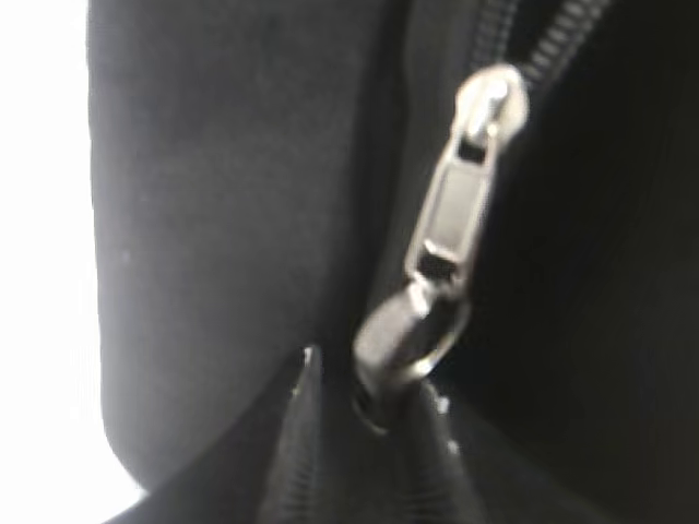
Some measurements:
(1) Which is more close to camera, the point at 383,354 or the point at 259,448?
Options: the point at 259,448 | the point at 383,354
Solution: the point at 259,448
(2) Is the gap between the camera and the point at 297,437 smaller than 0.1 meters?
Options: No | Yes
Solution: Yes
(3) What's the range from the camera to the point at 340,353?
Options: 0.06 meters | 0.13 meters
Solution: 0.13 meters
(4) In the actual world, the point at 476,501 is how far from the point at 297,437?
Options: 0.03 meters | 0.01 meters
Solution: 0.03 meters
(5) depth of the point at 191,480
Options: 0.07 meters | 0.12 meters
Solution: 0.07 meters
